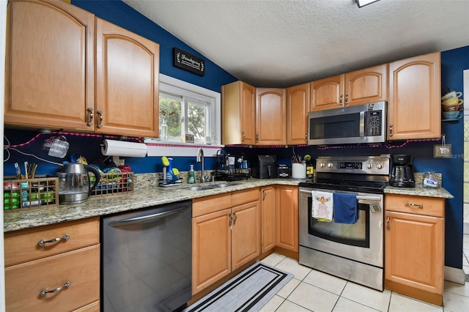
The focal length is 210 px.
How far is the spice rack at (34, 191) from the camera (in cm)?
115.5
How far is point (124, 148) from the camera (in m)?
1.64
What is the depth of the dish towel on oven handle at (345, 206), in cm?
202.5
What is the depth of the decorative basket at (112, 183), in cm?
158.7
